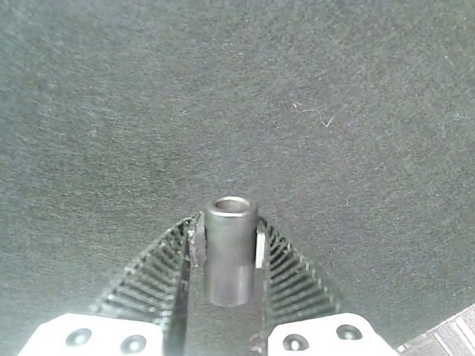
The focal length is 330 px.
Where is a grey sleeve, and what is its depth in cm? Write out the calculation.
Pixel: (231, 256)
Opposite edges: (231, 196), (231, 306)
Span in the image = 306 - 196 = 110 px
Real span ≈ 4.2 cm
Distance = focal length × real span / span in the image = 330 × 4.2 / 110 = 12.6 cm
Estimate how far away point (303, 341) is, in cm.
7.5
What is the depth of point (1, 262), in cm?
19.1
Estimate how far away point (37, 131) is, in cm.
16.9
